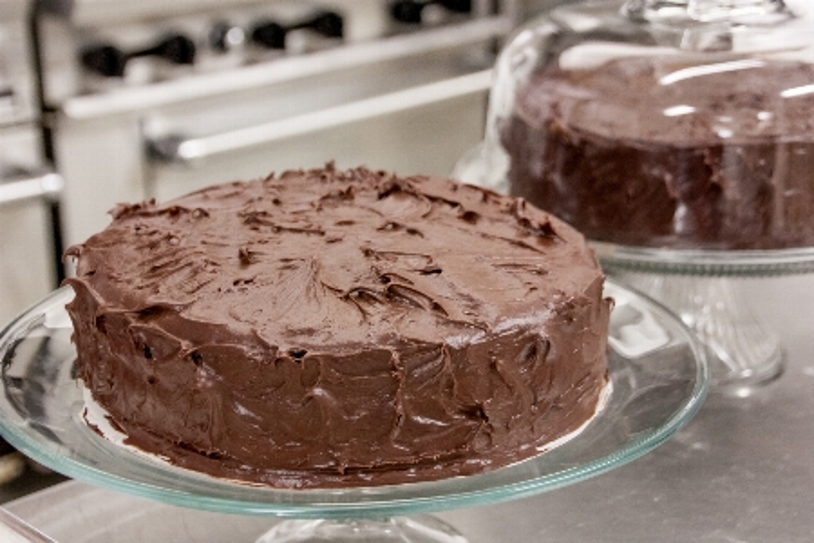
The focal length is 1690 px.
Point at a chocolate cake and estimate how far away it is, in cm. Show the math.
Pixel: (339, 328)
Endpoints: (73, 317), (605, 333)
Apparent size = √((605 − 73)² + (333 − 317)²) = 532 px
Real size ≈ 23.5 cm
Depth = focal length × real size ÷ apparent size = 1690 × 23.5 ÷ 532 = 74.7 cm
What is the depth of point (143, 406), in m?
0.74
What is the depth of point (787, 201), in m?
0.91
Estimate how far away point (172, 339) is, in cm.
72.9
